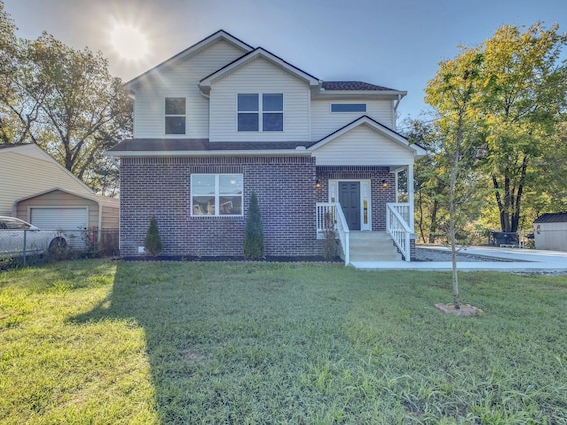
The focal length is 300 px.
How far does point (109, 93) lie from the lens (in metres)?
21.4

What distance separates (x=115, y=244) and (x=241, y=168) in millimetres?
5939

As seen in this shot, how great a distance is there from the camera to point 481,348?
319 cm

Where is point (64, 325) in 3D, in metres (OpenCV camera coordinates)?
(-2.78, 1.43, 3.65)

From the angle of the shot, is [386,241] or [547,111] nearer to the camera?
[386,241]

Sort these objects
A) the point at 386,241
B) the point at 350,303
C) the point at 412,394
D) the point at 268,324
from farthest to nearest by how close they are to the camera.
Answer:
the point at 386,241
the point at 350,303
the point at 268,324
the point at 412,394

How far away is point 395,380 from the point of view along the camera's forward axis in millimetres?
2449

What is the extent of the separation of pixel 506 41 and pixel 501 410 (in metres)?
21.4

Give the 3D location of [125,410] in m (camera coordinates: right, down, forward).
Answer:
(-1.12, 1.40, 2.06)

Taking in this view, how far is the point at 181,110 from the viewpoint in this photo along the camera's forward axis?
35.3ft

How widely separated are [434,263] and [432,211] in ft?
56.9

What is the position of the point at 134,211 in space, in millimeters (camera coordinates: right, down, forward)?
(-4925, -50, 9601)

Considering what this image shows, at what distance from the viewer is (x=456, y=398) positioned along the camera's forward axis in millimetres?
2322

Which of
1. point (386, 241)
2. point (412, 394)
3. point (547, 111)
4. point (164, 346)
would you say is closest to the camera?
point (412, 394)

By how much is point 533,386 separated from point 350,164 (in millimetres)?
7891

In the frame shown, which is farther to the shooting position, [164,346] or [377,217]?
[377,217]

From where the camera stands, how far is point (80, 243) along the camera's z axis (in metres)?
11.0

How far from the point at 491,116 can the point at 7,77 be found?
2527cm

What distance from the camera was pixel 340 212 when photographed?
375 inches

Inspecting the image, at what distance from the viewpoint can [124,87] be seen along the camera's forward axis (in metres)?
10.4

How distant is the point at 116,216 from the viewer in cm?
1337

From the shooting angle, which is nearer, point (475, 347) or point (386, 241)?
point (475, 347)

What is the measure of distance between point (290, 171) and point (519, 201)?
16316 millimetres
